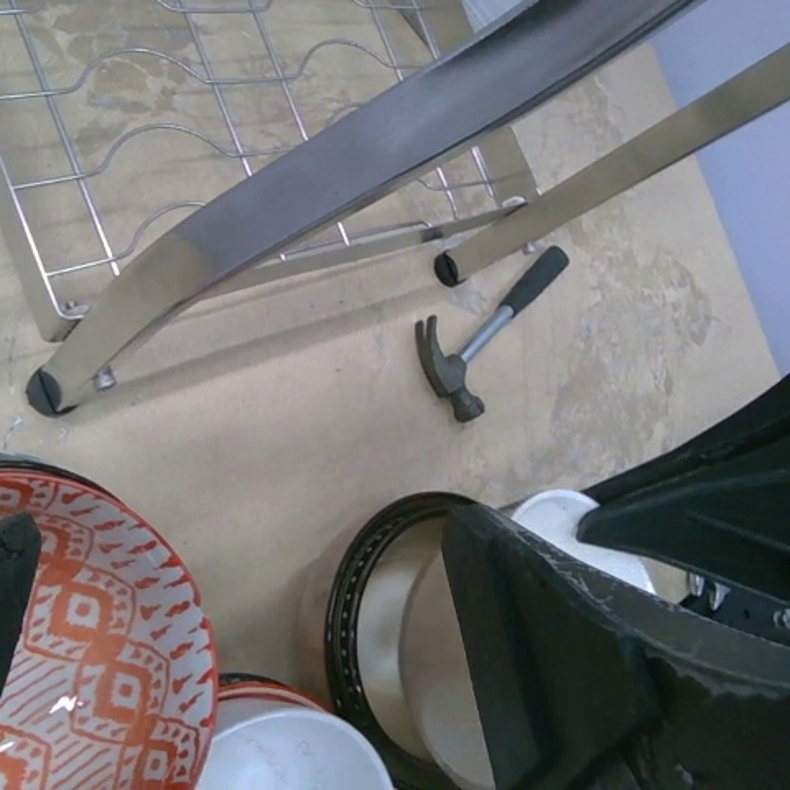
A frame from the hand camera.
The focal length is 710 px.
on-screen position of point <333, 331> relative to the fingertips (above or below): above
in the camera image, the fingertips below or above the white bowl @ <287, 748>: above
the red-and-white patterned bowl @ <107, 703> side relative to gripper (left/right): left
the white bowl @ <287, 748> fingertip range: 5.5 in
